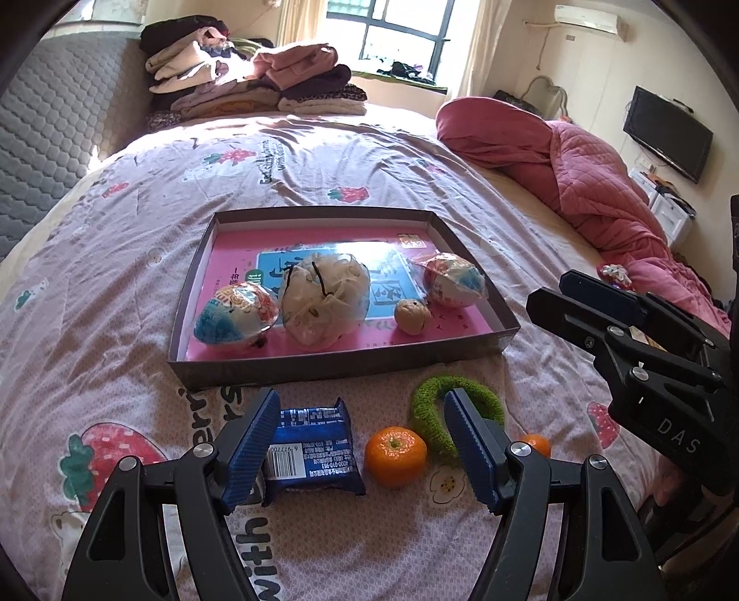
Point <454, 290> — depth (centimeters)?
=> 25 cm from the camera.
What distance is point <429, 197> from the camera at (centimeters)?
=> Somewhere near 49 cm.
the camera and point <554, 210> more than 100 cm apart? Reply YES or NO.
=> NO
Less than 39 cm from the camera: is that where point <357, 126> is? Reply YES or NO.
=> NO
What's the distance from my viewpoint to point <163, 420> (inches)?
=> That's 6 in.
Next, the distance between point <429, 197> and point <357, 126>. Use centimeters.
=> Estimated: 43 cm.
